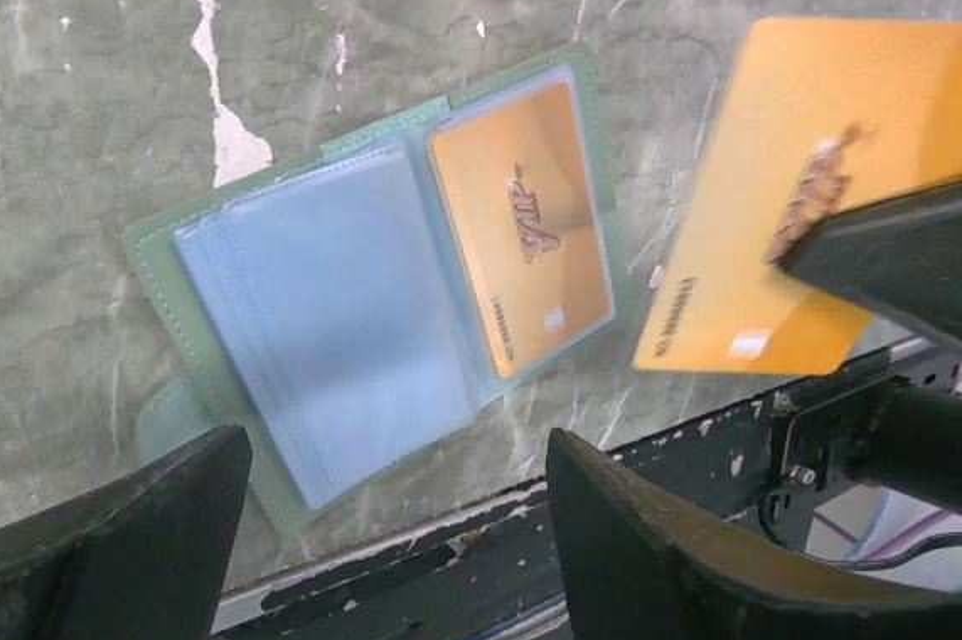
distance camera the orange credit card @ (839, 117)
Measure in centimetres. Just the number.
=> 12
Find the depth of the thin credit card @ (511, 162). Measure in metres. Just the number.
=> 0.21
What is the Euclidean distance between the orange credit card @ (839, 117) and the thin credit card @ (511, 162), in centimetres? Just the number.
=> 10
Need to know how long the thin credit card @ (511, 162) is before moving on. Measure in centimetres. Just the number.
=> 9
